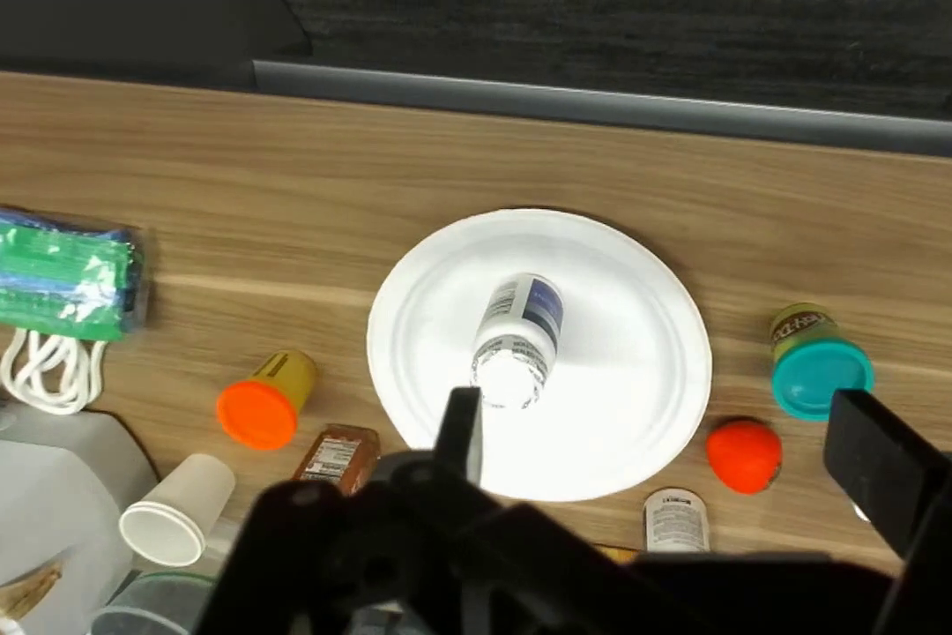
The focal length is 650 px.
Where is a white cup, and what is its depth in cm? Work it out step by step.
Position in the image: (184, 507)
Opposite edges: (159, 483), (207, 540)
Apparent span = sqrt((207 - 159)^2 + (540 - 483)^2) = 75 px
Real span ≈ 5.5 cm
Depth = focal length * real span / apparent span = 650 * 5.5 / 75 = 47.7 cm
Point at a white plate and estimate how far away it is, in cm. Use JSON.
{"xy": [625, 370], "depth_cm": 42.1}
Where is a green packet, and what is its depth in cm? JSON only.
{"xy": [52, 273], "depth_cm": 40.2}
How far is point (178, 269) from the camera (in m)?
0.429
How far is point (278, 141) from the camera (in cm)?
37.4
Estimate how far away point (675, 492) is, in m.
0.463
